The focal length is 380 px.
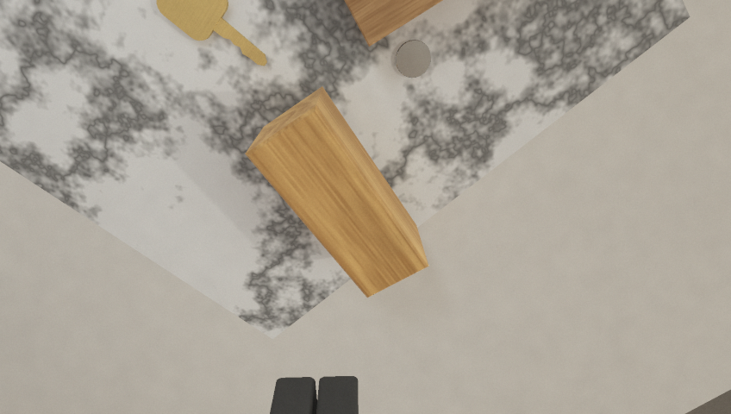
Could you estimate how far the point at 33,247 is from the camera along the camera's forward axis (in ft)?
0.810

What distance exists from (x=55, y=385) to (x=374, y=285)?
0.964ft

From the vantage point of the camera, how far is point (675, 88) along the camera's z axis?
8.40 inches

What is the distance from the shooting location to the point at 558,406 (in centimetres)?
34.8

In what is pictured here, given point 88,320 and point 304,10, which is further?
point 88,320

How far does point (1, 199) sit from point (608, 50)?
36.0cm

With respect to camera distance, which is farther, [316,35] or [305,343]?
[305,343]

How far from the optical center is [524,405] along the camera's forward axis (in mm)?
346

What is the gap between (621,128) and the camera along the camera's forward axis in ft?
0.732

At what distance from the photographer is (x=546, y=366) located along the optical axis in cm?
32.1

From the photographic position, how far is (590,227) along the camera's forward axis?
0.839 feet

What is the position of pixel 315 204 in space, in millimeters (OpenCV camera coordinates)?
(-24, -1, 187)

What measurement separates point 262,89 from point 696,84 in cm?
24.2

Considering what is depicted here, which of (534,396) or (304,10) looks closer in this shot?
(304,10)

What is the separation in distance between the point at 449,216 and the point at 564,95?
0.096 metres

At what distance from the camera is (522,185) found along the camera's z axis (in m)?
0.239

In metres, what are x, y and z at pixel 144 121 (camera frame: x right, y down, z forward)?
(-0.123, -0.048, 0.211)
